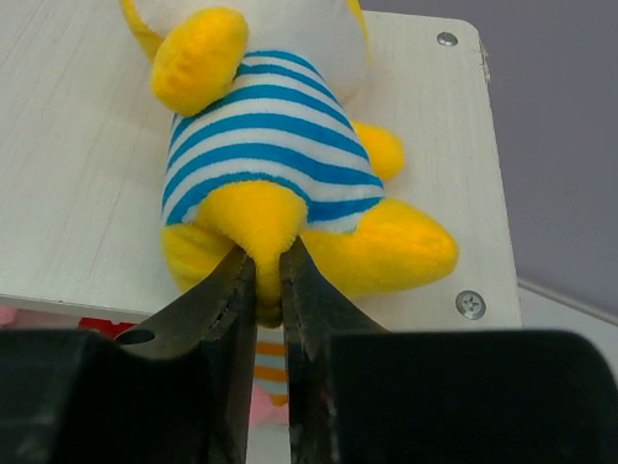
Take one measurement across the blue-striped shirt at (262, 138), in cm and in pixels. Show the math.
Actual size ≈ 6.7 cm
Endpoints: (171, 135), (360, 143)
Apparent size = √((360 − 171)² + (143 − 135)²) = 189 px
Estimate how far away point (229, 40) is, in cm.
15.8
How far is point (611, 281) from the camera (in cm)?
51.3
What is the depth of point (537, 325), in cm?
54.0
